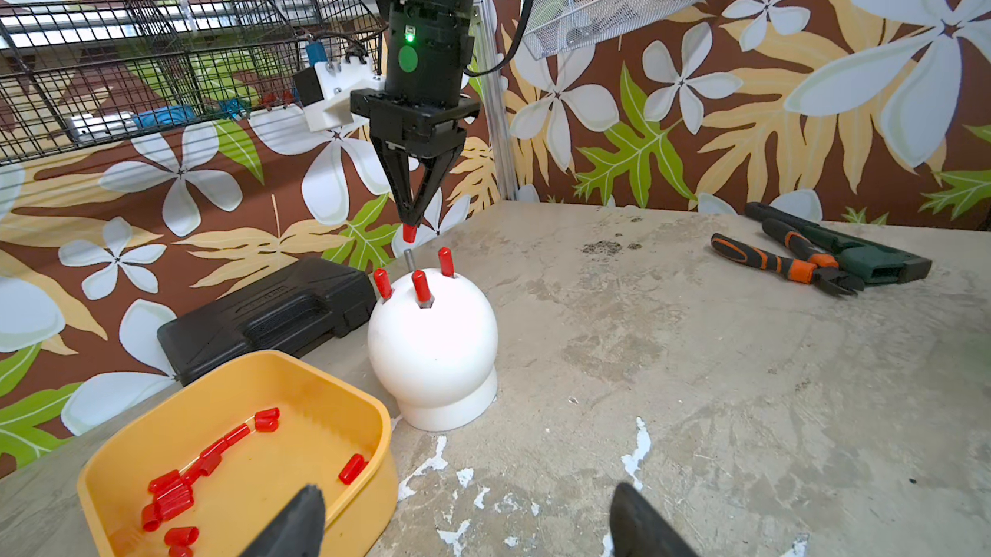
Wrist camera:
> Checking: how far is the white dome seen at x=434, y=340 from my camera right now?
30.8 cm
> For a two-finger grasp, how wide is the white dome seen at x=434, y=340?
11.0 cm
